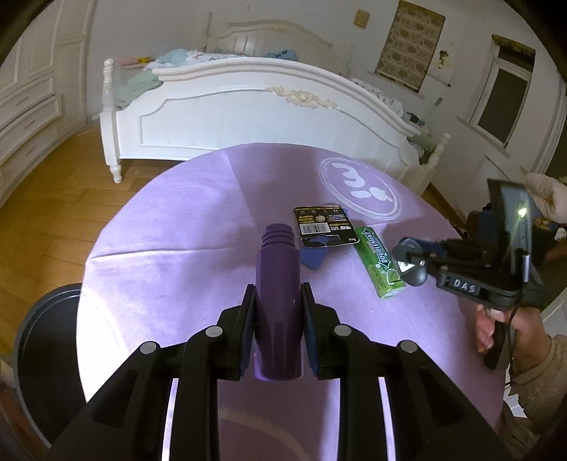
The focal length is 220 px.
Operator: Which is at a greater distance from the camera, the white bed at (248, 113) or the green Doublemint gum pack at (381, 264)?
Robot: The white bed.
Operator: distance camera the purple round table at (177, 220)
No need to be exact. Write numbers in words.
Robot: Seven inches.
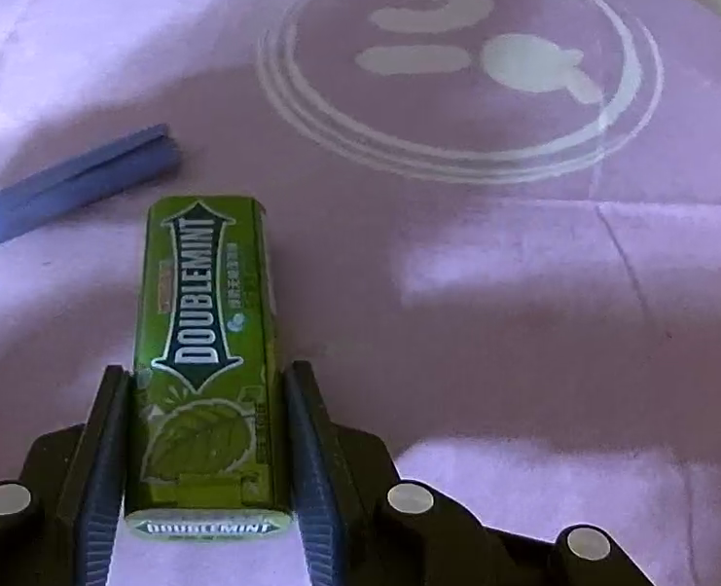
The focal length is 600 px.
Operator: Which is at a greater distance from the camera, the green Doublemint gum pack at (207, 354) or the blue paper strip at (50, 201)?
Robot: The blue paper strip.
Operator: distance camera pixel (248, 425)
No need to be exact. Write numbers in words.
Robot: Four inches.
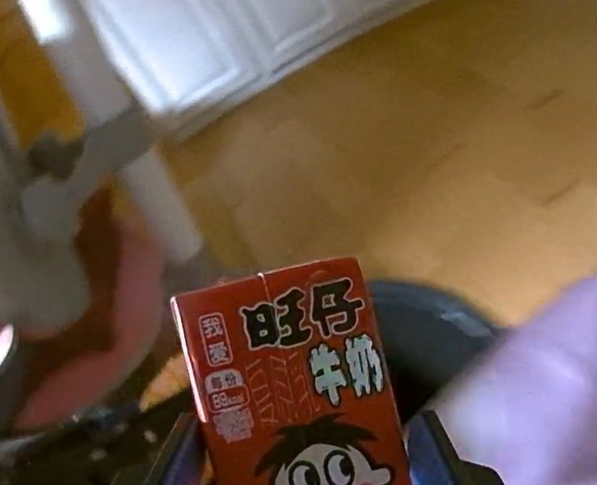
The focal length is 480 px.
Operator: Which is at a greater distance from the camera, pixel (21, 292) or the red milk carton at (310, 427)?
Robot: Pixel (21, 292).
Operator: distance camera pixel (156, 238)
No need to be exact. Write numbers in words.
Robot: Thirty-one inches.
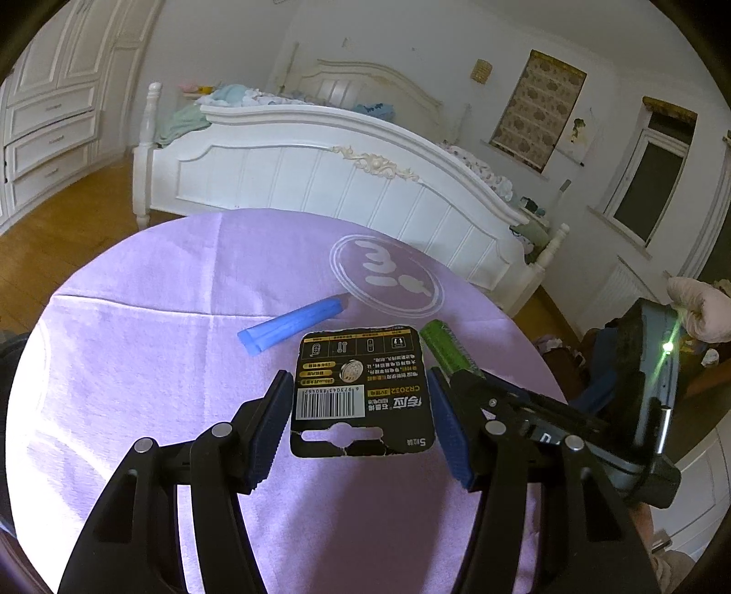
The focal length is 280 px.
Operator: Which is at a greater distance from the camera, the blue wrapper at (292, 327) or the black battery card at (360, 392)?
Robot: The blue wrapper.
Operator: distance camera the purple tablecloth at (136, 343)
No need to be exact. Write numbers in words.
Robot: Six inches.
